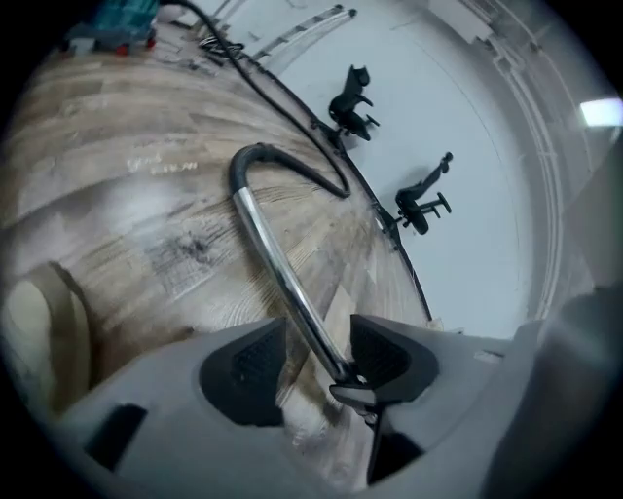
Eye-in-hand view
If I'm looking through this camera, how far away is the point at (232, 183)?
Roughly 0.229 m from the viewpoint.

If I'm looking through this camera, how far away is the point at (191, 192)?
Looks like 0.185 m.

Depth-wise, which is further back, the point at (222, 158) or the point at (321, 209)?
The point at (321, 209) is the farther one.

Check which of the point at (402, 266) and the point at (345, 372) is farther from the camera.
the point at (402, 266)

Please report the distance between the lens and the point at (380, 150).
Around 1.681 m.

